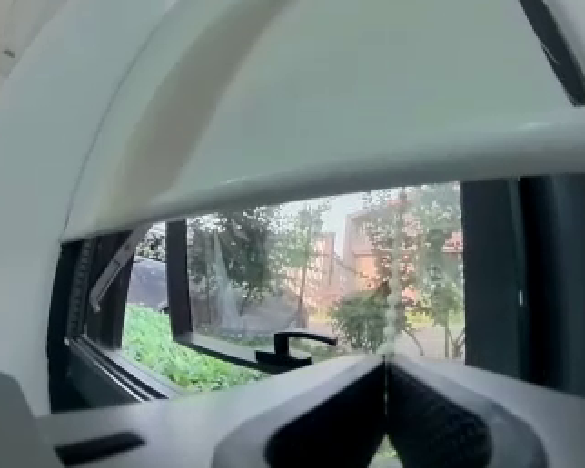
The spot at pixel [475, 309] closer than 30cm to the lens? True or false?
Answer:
True
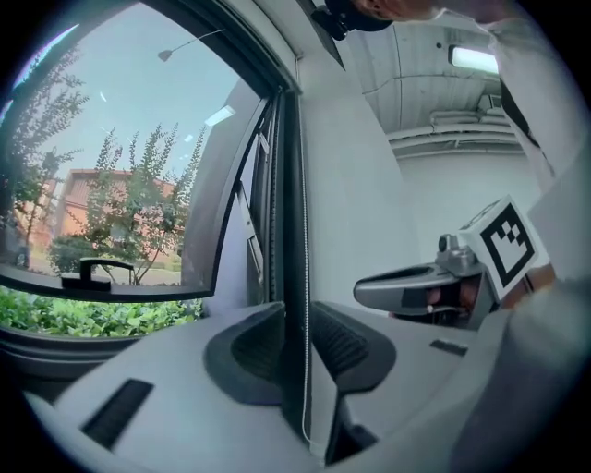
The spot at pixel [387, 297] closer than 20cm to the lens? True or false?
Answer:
True
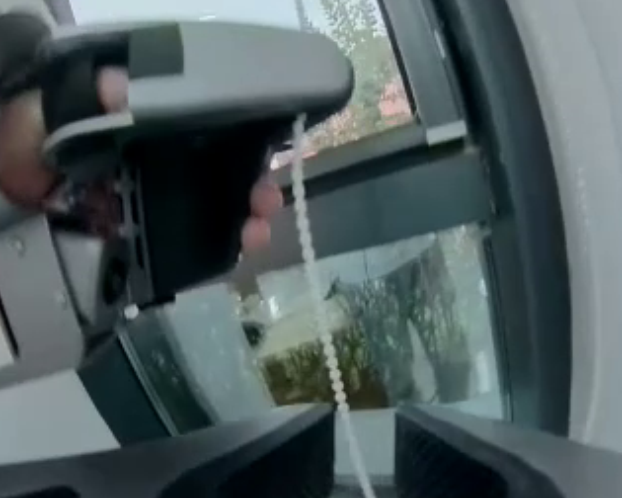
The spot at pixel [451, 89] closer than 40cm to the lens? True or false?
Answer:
True
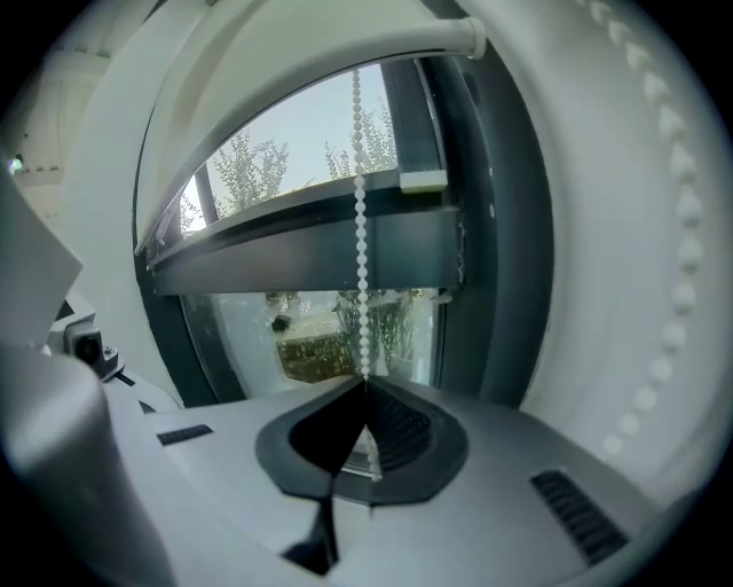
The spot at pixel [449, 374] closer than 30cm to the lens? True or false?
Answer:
True
